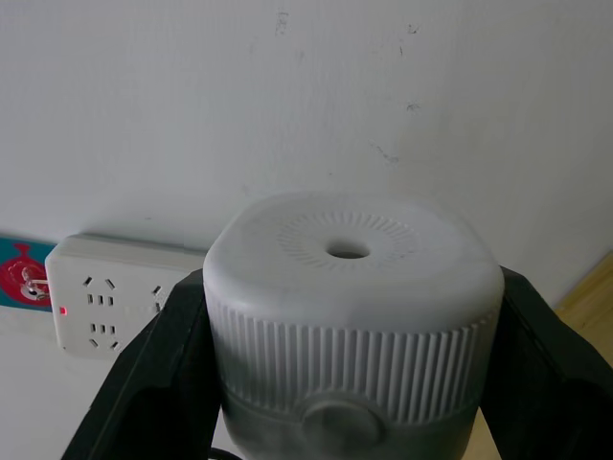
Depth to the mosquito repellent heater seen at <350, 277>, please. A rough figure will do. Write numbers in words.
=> six centimetres
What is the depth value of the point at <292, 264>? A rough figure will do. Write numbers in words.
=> seven centimetres
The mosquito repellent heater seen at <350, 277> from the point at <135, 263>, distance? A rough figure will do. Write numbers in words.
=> nineteen centimetres
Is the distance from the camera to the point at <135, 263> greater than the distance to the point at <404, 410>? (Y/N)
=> Y
